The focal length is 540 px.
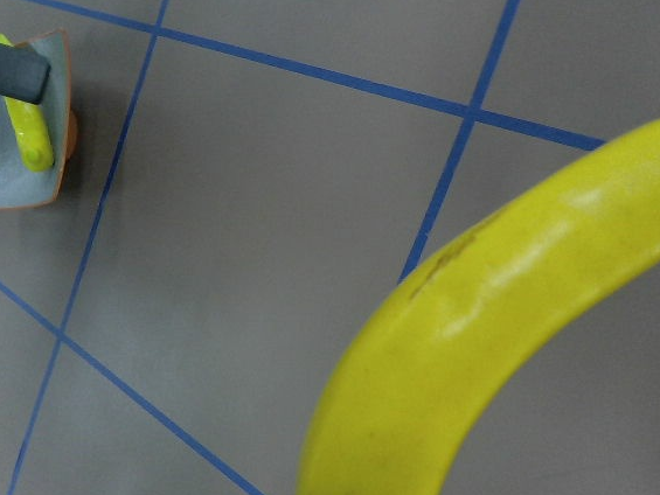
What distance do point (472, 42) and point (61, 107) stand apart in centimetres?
46.5

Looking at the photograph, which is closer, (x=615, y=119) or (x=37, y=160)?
(x=615, y=119)

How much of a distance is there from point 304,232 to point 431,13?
22.2 centimetres

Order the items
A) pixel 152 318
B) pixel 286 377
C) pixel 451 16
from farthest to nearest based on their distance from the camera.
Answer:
1. pixel 152 318
2. pixel 286 377
3. pixel 451 16

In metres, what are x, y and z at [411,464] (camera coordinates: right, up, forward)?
(0.016, -0.042, 0.105)

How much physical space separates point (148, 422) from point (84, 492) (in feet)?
0.480

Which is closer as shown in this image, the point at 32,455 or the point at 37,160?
the point at 37,160

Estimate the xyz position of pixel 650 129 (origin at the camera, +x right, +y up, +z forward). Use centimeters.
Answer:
(6.4, 2.4, 11.0)

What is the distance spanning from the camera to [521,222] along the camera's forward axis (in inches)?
4.21

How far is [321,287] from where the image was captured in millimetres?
497

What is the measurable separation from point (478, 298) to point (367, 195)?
383 millimetres

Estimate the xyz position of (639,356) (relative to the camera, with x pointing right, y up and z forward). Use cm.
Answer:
(21.0, -7.4, 37.1)

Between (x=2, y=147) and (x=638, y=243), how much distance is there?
0.769 metres

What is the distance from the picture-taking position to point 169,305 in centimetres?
58.9

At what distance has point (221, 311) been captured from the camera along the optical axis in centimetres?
55.3

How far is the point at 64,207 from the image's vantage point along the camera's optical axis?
69.6 cm

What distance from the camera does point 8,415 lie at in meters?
0.725

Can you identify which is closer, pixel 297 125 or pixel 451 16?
pixel 451 16

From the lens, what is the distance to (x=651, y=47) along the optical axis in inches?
15.08

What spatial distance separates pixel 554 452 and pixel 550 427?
0.017 metres

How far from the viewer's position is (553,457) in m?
0.392

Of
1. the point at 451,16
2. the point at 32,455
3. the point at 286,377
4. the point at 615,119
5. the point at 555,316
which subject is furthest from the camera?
the point at 32,455

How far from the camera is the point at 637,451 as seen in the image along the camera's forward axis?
36.7 centimetres
